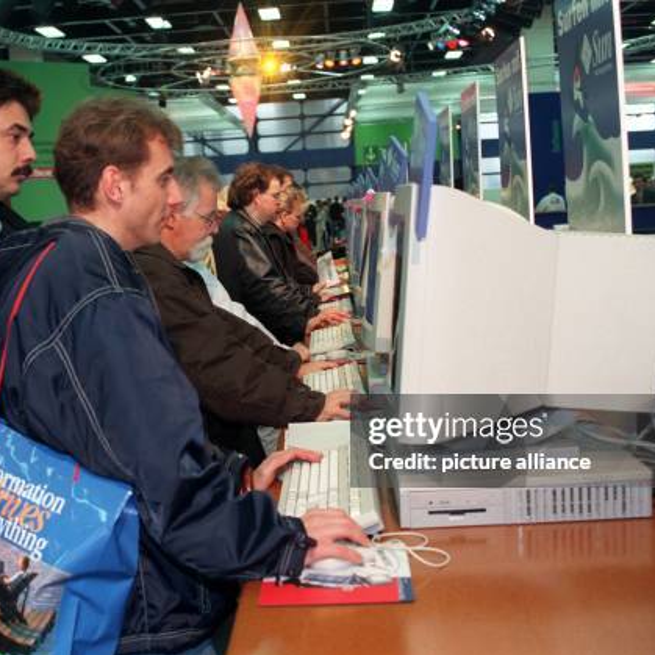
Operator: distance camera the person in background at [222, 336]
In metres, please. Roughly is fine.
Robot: 3.03
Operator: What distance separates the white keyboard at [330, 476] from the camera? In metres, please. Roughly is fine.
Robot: 2.52
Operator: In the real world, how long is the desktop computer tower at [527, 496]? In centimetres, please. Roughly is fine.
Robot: 43
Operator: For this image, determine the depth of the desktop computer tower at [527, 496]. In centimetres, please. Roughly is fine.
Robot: 229
